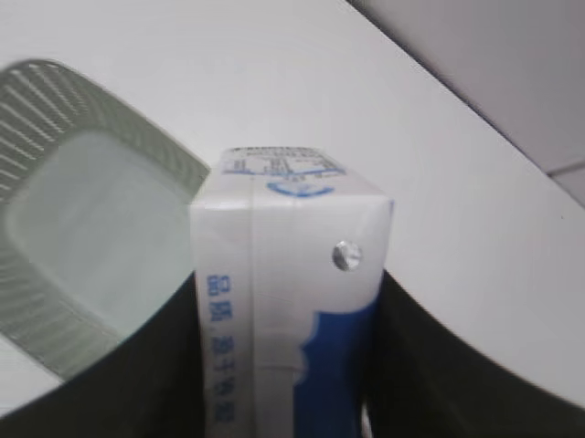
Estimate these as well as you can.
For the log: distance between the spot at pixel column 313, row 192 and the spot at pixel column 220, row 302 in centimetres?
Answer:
I'd say 2.8 centimeters.
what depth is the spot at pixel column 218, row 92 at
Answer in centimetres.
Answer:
37.1 centimeters, roughly.
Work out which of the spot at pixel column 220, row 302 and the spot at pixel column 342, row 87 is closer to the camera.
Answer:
Should be the spot at pixel column 220, row 302.
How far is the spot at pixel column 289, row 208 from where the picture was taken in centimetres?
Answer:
8.1 centimeters, roughly.
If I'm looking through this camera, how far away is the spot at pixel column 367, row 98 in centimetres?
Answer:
About 38.3 centimeters.
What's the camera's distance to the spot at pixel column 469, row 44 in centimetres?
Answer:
Roughly 34.5 centimeters from the viewpoint.
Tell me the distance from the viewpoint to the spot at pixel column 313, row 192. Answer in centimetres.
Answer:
About 8.4 centimeters from the camera.
